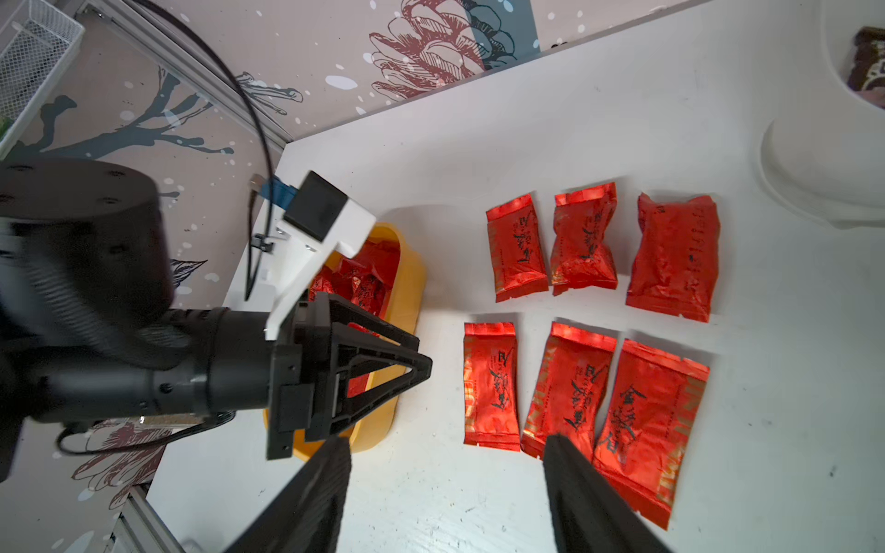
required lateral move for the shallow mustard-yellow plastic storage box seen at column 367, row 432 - left
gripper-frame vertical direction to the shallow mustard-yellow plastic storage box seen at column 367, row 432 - down
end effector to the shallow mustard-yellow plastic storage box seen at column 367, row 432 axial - 5.5 inches
